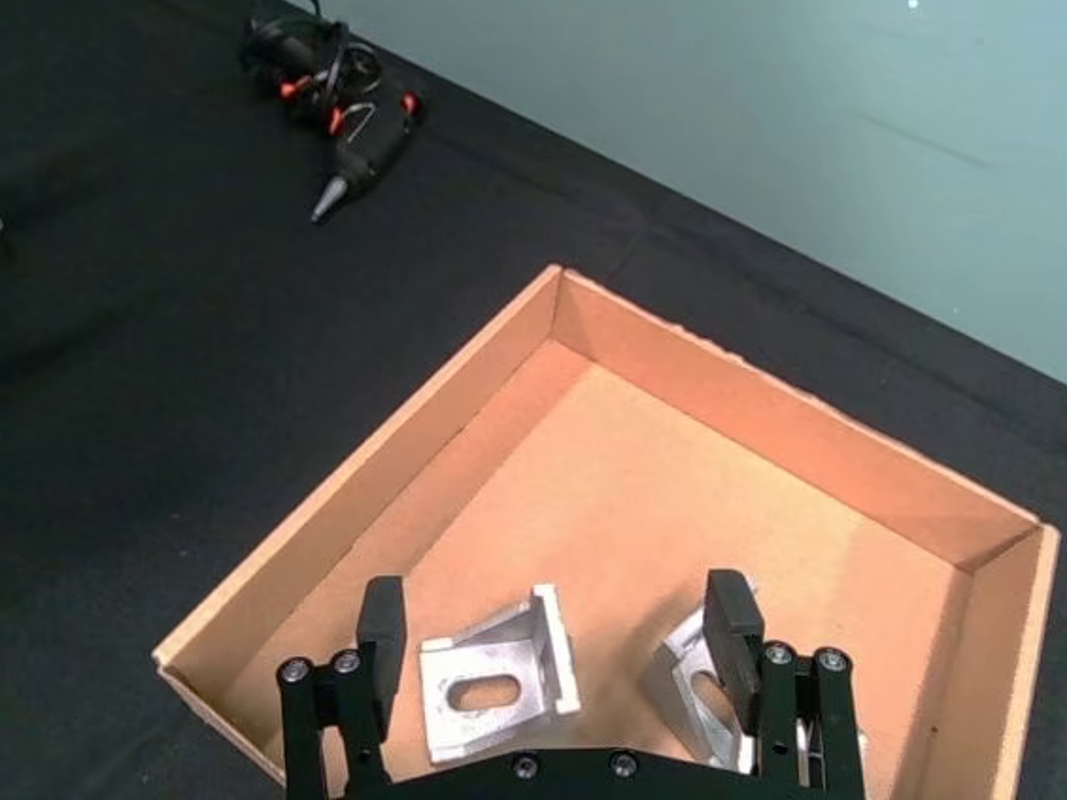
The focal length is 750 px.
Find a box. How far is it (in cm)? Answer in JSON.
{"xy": [590, 451], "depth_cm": 29.4}
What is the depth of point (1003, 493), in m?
0.302
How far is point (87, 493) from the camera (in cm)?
26.3
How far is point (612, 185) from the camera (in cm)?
41.2
